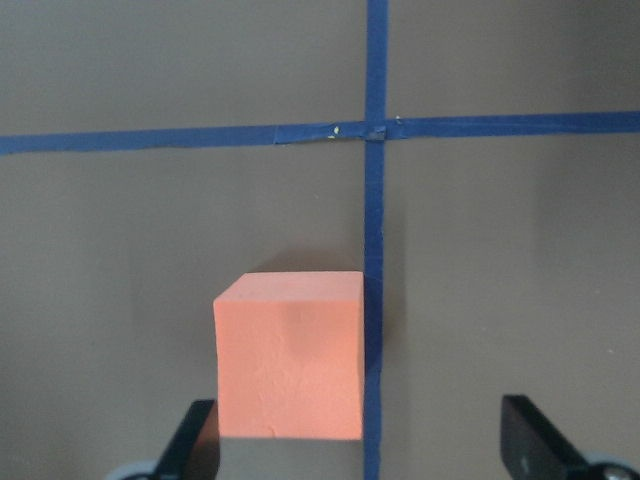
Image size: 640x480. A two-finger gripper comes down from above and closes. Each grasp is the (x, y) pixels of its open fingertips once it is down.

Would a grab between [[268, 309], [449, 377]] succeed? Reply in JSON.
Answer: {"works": false, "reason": "finger_hits_object"}

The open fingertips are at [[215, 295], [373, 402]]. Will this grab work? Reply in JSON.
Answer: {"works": true}

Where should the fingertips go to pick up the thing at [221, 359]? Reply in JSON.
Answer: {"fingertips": [[213, 343], [382, 345]]}

